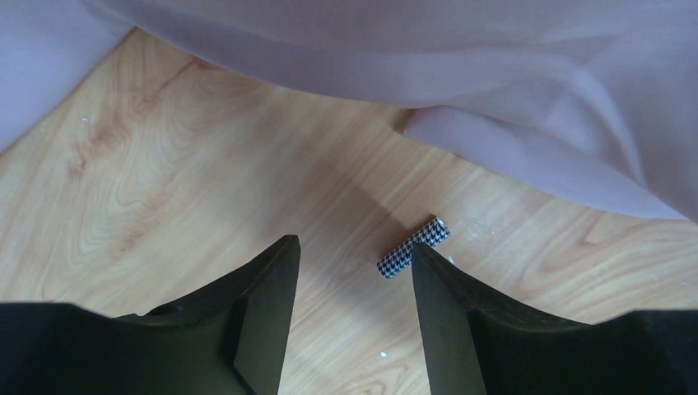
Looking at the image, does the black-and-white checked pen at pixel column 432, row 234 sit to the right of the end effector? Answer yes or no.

Yes

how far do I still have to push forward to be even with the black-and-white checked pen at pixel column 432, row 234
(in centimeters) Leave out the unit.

0.9

